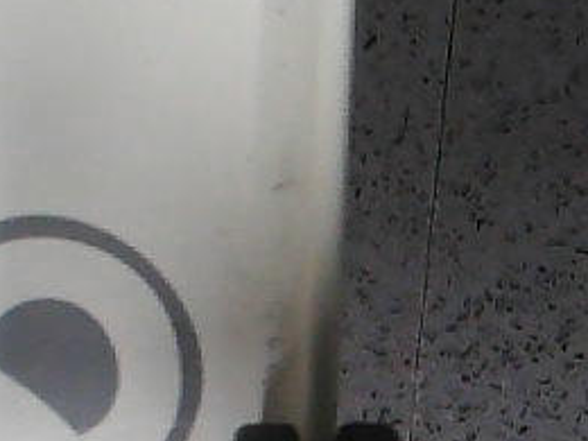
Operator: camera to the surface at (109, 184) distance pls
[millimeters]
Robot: About 139 mm from the camera.
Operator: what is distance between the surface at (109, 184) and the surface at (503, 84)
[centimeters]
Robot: The distance is about 15.1 cm.
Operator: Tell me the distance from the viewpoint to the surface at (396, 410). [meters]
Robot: About 0.269 m from the camera.
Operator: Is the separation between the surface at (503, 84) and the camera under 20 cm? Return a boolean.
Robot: False
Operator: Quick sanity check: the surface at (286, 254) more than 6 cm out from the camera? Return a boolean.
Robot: True
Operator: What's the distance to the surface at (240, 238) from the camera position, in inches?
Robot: 5.3 in or so.
